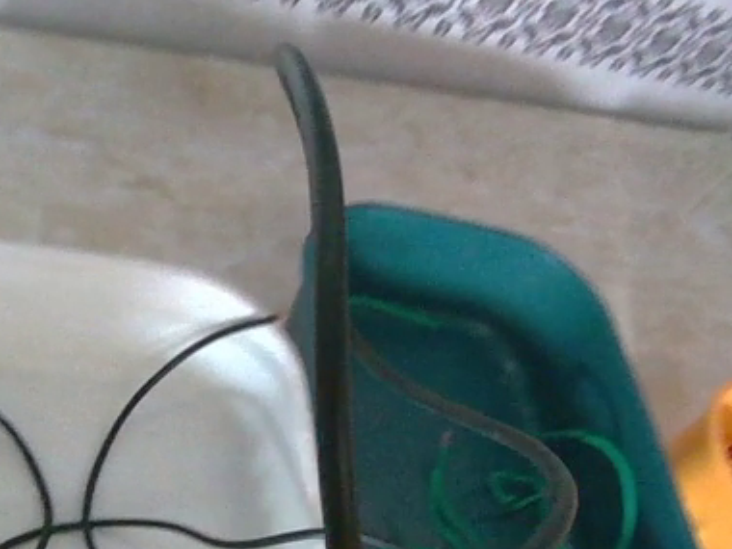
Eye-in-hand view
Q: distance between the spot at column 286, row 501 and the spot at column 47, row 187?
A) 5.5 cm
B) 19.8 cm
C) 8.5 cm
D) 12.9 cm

B) 19.8 cm

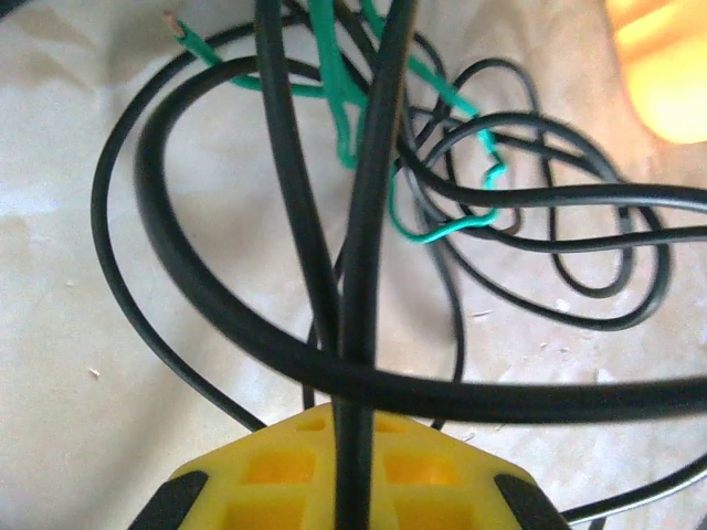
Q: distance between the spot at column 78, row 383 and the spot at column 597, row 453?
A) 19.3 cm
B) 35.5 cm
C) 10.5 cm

A) 19.3 cm

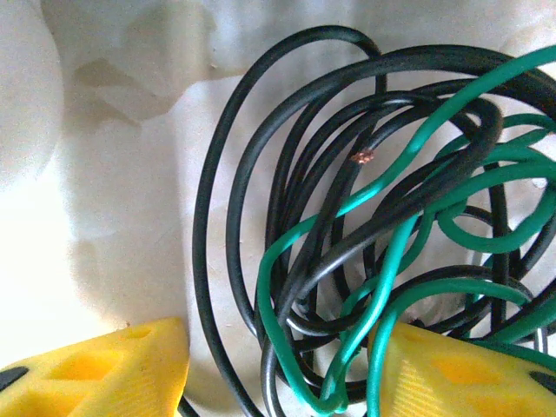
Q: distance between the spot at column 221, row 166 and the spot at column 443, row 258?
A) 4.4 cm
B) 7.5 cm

B) 7.5 cm

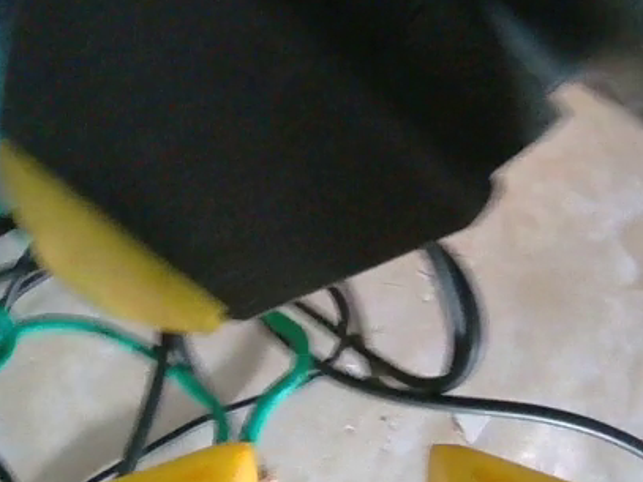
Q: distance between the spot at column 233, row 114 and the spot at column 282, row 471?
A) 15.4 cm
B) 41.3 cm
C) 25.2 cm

A) 15.4 cm

